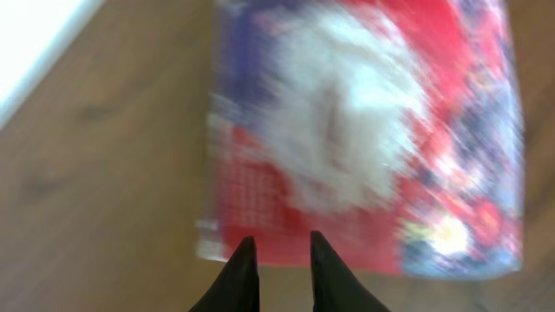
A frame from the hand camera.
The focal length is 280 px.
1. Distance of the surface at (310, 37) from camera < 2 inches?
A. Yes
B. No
B
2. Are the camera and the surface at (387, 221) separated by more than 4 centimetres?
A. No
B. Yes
B
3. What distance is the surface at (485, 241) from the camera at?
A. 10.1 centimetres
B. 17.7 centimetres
A
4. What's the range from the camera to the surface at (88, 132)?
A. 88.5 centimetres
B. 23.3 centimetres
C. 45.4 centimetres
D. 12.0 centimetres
B
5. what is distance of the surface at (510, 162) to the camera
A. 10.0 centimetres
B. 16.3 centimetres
A
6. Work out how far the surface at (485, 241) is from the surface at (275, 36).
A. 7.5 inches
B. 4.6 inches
B
